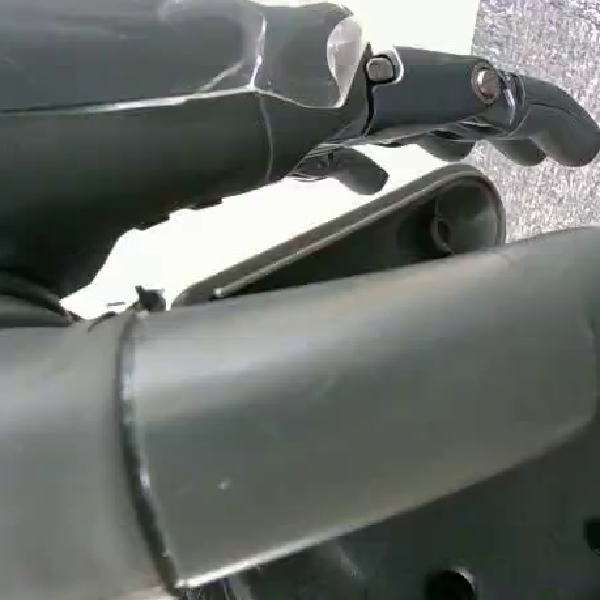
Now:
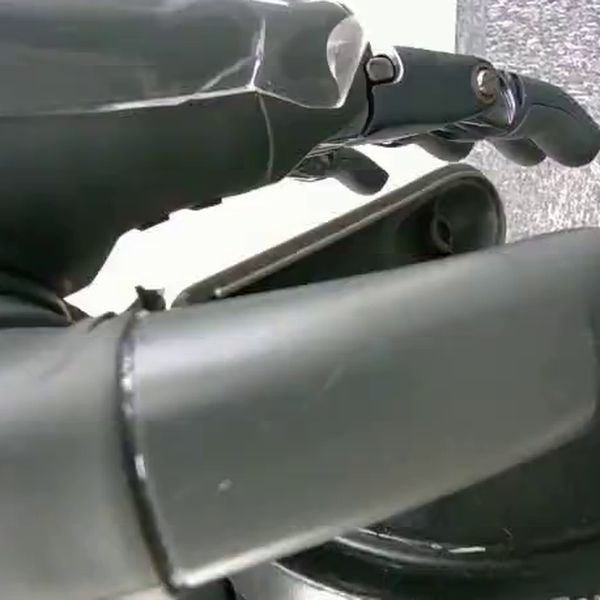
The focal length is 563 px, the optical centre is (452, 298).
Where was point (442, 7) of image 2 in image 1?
out of view
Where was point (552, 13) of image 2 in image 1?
out of view
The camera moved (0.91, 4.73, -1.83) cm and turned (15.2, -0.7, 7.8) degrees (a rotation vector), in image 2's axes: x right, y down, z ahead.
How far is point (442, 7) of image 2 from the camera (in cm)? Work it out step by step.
Same point in image 1: out of view, so can't triangulate
Depth by eye ≈ 100.1 cm
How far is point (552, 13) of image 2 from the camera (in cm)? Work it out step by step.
Same point in image 1: out of view, so can't triangulate
Depth by eye ≈ 79.4 cm
